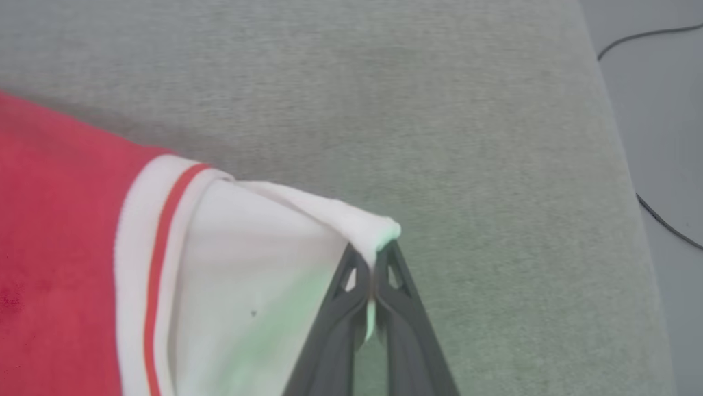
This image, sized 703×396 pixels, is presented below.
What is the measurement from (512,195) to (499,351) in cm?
7.9

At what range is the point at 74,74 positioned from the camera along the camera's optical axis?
16.8 cm

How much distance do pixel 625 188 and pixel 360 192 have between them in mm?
160

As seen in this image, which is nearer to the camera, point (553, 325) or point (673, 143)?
point (553, 325)

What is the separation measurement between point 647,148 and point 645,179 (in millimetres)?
66

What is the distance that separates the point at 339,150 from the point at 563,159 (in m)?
0.130

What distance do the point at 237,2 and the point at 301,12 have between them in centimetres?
3.6

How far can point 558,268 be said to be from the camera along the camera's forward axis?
17.5cm

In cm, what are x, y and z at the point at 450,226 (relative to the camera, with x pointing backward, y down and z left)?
(-17.1, 1.4, -5.0)

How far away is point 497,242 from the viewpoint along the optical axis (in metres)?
0.172

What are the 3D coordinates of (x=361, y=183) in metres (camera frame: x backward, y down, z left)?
(-0.170, -0.007, -0.005)

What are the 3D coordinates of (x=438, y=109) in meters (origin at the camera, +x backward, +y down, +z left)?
(-0.185, -0.049, -0.048)

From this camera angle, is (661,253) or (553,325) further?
(661,253)

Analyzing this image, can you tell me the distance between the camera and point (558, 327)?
16.9 centimetres

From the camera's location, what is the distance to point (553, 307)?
171 millimetres

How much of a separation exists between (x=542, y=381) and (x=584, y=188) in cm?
10.7

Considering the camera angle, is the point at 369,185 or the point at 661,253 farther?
the point at 661,253

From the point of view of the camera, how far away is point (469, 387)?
0.516 ft

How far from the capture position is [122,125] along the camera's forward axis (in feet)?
0.538

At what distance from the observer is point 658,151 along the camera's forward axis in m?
0.631

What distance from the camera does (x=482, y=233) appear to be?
172 mm
